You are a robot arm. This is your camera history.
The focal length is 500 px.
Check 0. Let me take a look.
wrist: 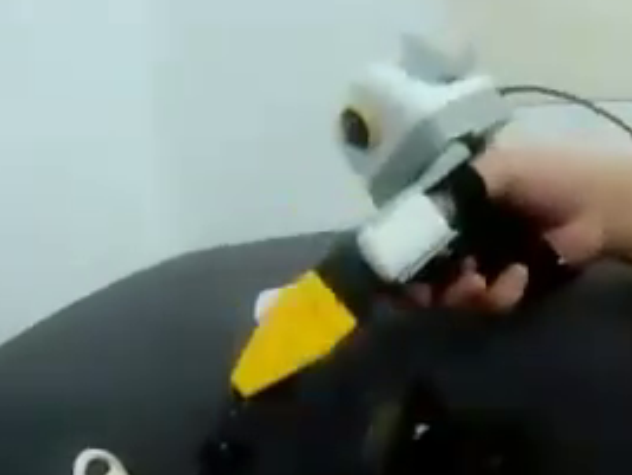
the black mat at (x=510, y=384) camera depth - 189 mm
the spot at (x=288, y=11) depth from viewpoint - 710 mm
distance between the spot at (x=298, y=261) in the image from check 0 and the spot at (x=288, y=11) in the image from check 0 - 401 mm
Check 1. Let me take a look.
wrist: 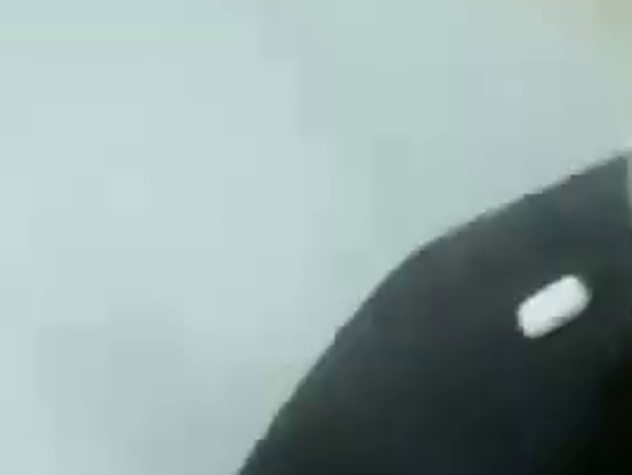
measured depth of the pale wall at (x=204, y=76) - 767 mm
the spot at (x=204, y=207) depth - 713 mm
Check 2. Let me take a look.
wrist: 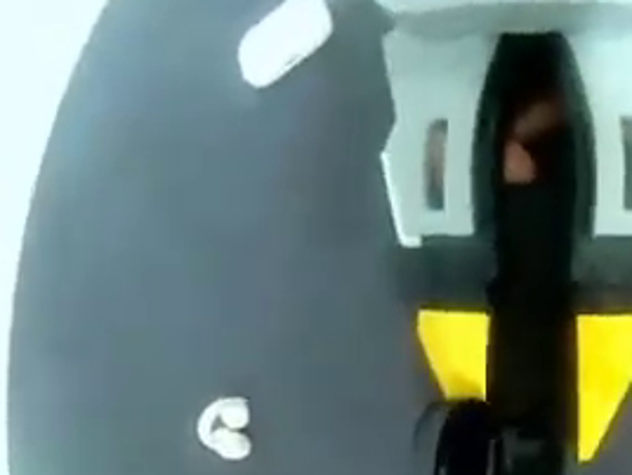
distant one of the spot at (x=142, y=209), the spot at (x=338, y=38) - The spot at (x=142, y=209)
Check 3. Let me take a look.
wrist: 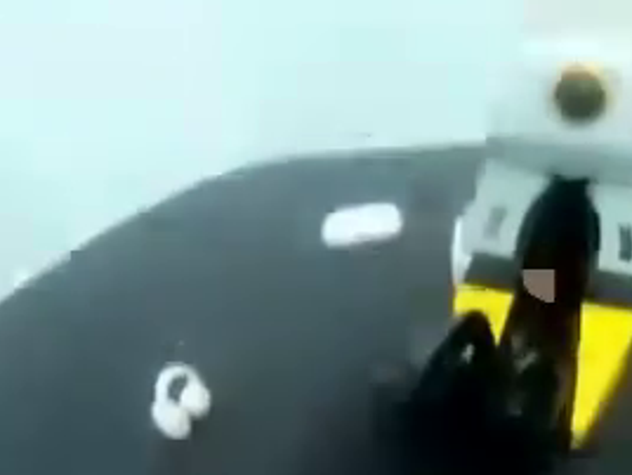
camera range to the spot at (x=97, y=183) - 650 mm
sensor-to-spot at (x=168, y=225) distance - 570 mm
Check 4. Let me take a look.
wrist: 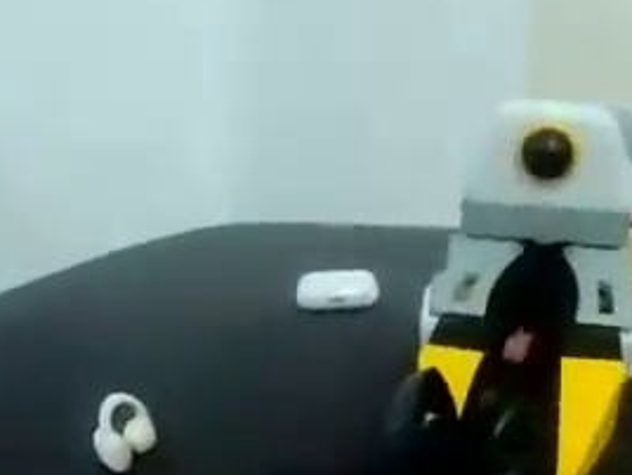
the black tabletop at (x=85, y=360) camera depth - 288 mm
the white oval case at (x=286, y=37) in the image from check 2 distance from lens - 269 mm
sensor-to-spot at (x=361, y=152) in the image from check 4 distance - 752 mm
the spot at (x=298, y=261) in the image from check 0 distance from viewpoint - 546 mm
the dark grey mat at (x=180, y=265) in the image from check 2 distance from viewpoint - 290 mm
